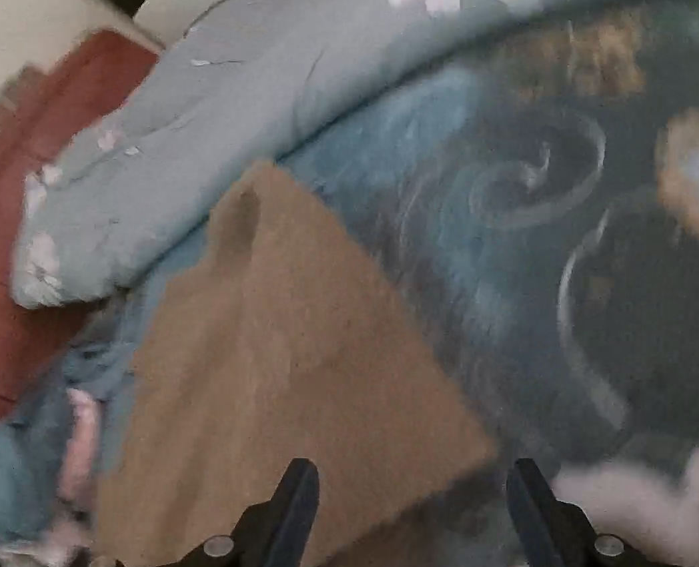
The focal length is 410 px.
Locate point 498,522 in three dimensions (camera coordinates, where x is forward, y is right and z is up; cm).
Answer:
(12.2, 5.3, -8.7)

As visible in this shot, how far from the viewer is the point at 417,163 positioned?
271 millimetres

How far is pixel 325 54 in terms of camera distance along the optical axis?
15.97 inches

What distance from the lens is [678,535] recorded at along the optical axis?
0.075m

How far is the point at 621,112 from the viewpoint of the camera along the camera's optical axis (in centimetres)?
17.9

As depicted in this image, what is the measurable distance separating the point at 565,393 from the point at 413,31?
0.998 ft

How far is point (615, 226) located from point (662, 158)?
1.99 inches

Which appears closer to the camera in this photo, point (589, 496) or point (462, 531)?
point (589, 496)

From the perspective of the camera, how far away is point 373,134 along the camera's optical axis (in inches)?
13.26

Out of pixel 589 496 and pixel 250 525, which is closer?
pixel 250 525

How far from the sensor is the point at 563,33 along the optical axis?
240 millimetres

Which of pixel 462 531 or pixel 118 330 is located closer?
pixel 462 531

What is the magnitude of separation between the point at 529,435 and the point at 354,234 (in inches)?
7.05

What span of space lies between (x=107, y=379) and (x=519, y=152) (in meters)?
0.603

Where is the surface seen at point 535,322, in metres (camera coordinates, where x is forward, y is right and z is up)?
(0.155, 0.077, -0.015)

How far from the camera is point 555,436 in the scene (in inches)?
4.92

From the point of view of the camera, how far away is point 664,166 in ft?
0.476

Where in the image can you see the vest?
[292, 364]
